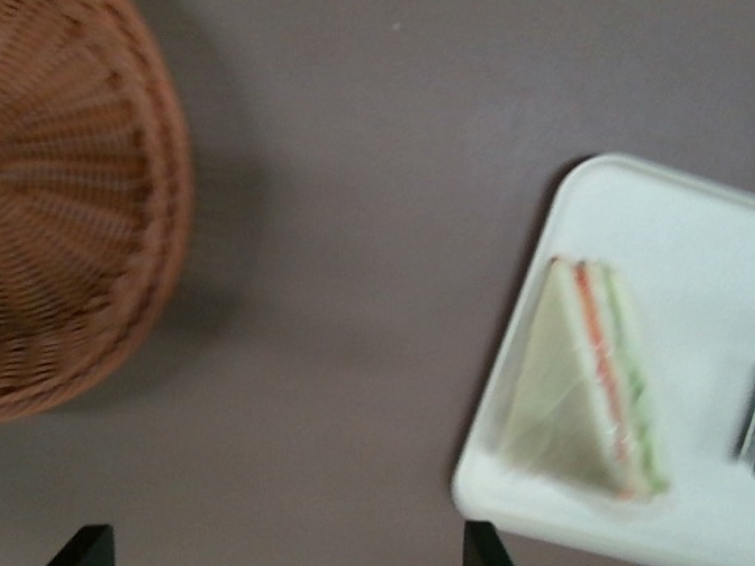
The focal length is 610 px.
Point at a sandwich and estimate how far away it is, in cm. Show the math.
Location: (580, 419)
Opposite edges: (579, 485), (628, 287)
Size in the image = √((628 − 579)² + (485 − 287)²) = 204 px
Physical size ≈ 13.5 cm
Distance = focal length × physical size / size in the image = 610 × 13.5 / 204 = 40.4 cm
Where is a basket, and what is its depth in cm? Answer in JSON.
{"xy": [32, 177], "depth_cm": 36.1}
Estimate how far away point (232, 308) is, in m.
0.40
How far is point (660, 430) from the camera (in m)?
0.43
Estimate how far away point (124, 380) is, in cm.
40.6
